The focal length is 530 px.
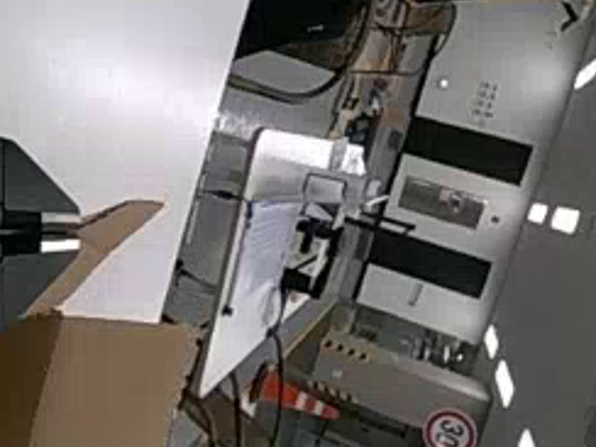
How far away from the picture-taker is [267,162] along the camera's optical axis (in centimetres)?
112.0

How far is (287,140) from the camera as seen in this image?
1.196 meters

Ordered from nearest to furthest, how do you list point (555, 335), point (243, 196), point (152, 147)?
point (152, 147)
point (243, 196)
point (555, 335)

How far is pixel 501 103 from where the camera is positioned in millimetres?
9143

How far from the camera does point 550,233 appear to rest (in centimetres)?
749.8

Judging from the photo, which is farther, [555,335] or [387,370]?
[387,370]

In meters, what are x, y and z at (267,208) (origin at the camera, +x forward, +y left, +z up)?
(1.162, 0.067, 0.032)

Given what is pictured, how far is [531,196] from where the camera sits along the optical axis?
9.103m

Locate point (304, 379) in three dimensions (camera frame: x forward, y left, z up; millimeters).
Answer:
(8147, -95, -2427)

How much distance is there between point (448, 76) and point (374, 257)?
346.3cm

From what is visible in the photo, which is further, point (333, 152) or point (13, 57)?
point (333, 152)

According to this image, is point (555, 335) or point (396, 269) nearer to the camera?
point (555, 335)

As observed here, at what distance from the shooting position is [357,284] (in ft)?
32.460

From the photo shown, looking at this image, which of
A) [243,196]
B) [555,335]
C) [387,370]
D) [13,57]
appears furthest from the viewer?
[387,370]

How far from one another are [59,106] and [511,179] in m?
9.634

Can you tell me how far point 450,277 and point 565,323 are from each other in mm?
3895

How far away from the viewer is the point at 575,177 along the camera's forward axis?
23.456ft

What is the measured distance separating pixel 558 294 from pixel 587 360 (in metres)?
1.715

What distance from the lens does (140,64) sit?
0.418 metres

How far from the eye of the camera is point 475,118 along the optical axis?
30.386 feet

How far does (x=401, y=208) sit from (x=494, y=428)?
4074 millimetres

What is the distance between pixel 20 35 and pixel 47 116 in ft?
0.179

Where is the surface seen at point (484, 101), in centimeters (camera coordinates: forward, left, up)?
(920.7, -323.4, 211.5)
